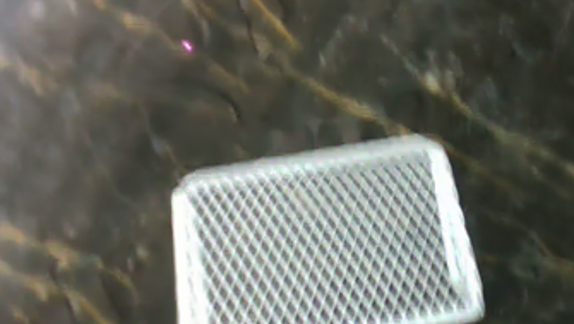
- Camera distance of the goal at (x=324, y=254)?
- ~13.1 inches
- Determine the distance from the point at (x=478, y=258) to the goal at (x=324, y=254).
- ~2.7 inches
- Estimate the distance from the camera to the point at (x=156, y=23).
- ~13.4 inches
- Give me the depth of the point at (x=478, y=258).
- ~13.3 inches
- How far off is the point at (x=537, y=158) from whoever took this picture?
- ~13.2 inches
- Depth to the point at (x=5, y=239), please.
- ~13.6 inches
